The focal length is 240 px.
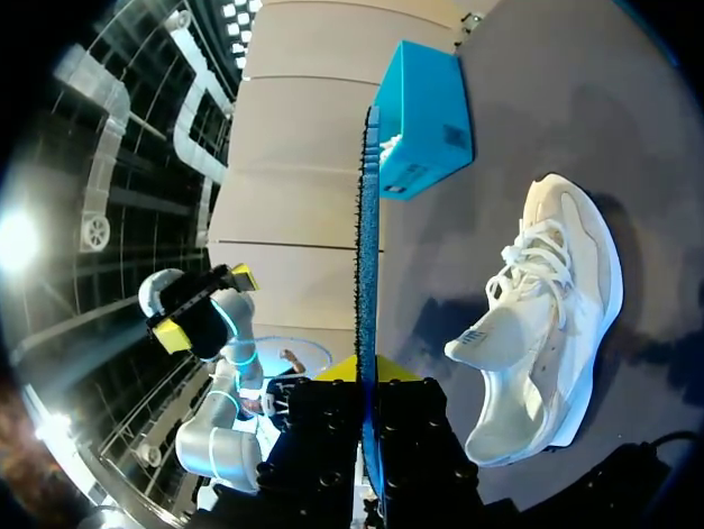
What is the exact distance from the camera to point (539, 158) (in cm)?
20.7

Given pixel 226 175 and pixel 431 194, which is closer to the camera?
pixel 431 194

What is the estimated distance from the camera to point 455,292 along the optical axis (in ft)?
1.36

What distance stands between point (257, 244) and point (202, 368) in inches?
236.27

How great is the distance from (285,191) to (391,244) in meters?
1.17

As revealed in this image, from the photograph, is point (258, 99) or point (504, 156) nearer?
point (504, 156)

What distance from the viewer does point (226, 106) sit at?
4.74 metres

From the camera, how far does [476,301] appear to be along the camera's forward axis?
1.134 ft

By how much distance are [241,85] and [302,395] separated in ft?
7.31

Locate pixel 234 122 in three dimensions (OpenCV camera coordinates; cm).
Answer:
(-99.3, -116.4, 152.2)

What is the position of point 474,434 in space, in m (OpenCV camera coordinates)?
(0.113, 0.162, 0.159)

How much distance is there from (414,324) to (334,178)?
4.867 feet

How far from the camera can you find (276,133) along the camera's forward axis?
1.61 meters

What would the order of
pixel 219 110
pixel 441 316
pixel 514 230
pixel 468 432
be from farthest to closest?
pixel 219 110, pixel 441 316, pixel 468 432, pixel 514 230

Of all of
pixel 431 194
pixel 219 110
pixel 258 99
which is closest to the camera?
pixel 431 194

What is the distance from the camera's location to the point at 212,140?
501.0 centimetres

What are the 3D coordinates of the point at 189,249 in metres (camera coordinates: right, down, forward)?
(-4.270, -0.400, 5.117)

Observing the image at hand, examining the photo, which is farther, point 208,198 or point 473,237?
point 208,198

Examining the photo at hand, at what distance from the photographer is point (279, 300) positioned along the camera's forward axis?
1.82 meters

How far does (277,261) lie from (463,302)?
58.93 inches

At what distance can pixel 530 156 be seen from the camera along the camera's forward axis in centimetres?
22.2

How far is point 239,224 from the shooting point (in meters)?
1.60

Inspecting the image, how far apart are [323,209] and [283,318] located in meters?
0.96
